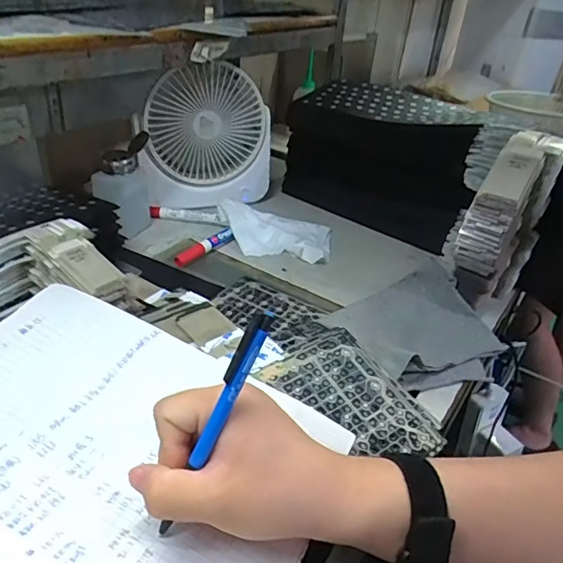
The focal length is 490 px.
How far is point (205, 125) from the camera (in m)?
0.633
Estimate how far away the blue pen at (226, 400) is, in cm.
26.0
